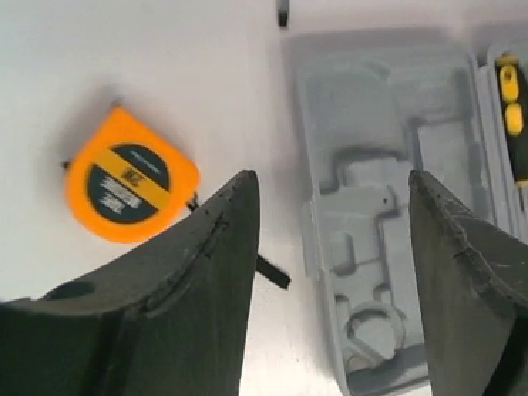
Measuring the gap starting at the gripper and ending at the tape measure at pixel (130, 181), which direction would the ruler point, from the camera's view, right or left?

Left

After a horizontal flip of this photo, the tape measure would be on which side of the gripper: right or left?

Right

